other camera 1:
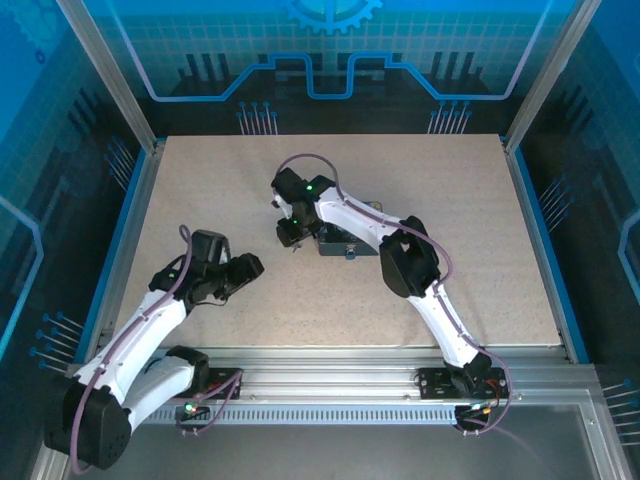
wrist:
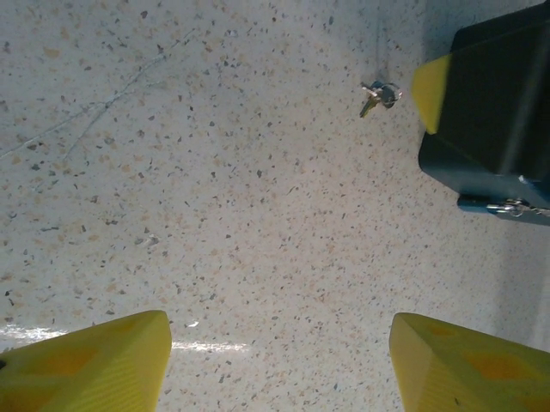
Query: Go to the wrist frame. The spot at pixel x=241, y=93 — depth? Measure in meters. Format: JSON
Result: {"value_m": 0.181}
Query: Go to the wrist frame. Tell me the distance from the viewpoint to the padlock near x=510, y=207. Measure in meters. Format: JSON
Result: {"value_m": 0.275}
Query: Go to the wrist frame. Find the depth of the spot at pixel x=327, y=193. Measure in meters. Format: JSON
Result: {"value_m": 0.222}
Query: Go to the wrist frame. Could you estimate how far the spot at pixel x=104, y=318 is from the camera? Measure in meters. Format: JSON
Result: {"value_m": 0.160}
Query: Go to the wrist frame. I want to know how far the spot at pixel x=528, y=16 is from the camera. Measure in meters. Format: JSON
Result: {"value_m": 0.227}
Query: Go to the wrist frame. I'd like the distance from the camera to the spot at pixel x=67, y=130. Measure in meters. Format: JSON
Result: {"value_m": 0.142}
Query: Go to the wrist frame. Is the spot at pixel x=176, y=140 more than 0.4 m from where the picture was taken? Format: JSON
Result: {"value": false}
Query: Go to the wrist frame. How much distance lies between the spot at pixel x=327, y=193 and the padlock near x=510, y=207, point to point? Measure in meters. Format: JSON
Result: {"value_m": 0.169}
